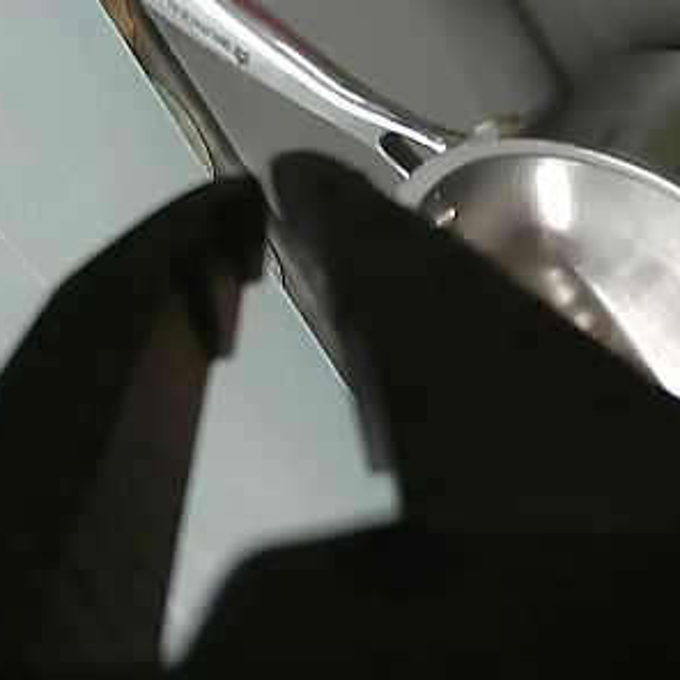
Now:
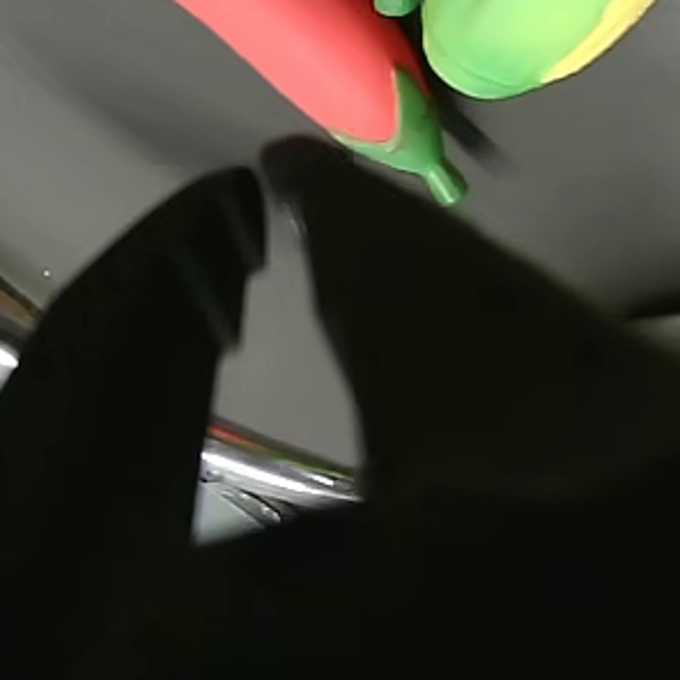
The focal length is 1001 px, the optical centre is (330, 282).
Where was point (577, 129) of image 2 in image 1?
out of view
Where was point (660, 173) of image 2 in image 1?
out of view
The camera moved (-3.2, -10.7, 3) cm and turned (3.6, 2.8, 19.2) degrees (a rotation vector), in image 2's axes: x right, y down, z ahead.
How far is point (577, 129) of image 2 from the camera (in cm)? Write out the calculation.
In image 1: out of view, so can't triangulate
Depth by eye ≈ 28.5 cm
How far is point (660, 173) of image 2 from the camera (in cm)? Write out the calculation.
In image 1: out of view, so can't triangulate
Depth by eye ≈ 28.2 cm
